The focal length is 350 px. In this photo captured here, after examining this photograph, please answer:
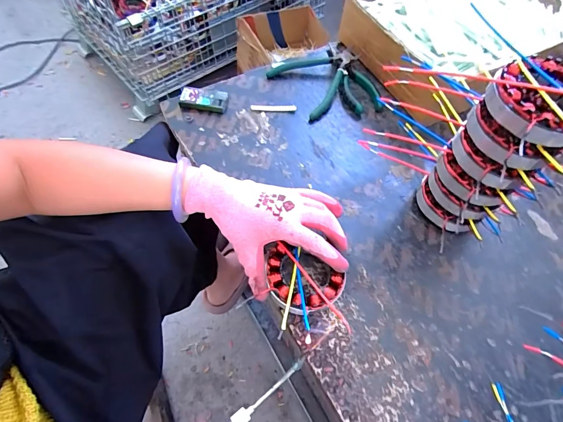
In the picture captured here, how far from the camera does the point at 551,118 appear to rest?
0.28 m

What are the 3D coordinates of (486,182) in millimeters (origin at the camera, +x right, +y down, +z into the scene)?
(204, -29, 349)

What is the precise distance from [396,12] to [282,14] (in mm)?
697

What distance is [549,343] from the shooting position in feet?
1.27

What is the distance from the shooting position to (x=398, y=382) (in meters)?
0.36

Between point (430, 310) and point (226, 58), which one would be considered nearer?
point (430, 310)

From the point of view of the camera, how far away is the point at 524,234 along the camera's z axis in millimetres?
453

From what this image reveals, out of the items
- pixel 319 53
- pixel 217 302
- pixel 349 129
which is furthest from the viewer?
pixel 217 302

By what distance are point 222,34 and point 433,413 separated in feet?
3.91

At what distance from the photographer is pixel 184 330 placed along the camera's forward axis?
2.978 ft

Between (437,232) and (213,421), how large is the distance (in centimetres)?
67.9

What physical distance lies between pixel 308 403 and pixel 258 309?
0.21 metres

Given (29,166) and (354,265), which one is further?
(354,265)

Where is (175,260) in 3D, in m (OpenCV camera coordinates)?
(-0.131, 0.061, 0.433)

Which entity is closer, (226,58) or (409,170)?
(409,170)

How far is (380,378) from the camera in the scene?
359mm

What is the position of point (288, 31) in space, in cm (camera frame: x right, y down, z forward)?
(2.2, -60.2, 117.4)

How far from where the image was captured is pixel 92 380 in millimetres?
400

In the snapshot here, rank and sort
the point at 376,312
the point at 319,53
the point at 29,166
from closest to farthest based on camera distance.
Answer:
1. the point at 29,166
2. the point at 376,312
3. the point at 319,53

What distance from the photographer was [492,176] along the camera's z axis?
13.51 inches

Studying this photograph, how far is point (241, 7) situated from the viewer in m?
1.17

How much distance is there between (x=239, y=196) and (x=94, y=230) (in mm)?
166

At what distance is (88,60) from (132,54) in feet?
1.72
